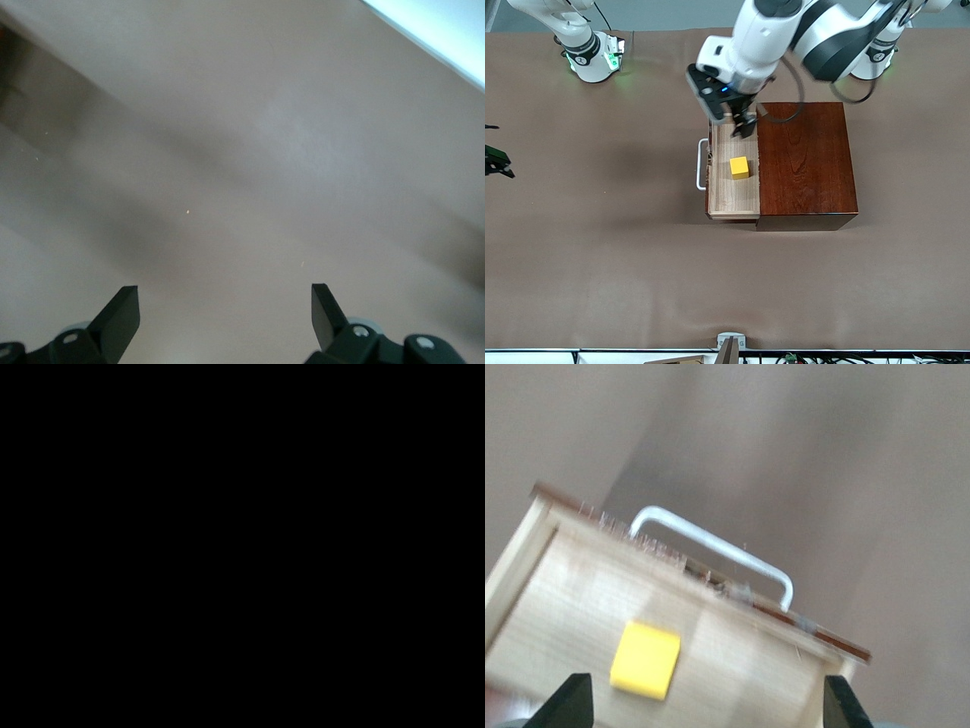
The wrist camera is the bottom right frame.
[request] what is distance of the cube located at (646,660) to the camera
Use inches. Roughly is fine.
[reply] Approx. 13 in.
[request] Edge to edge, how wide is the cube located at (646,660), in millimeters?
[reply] Approx. 52 mm.
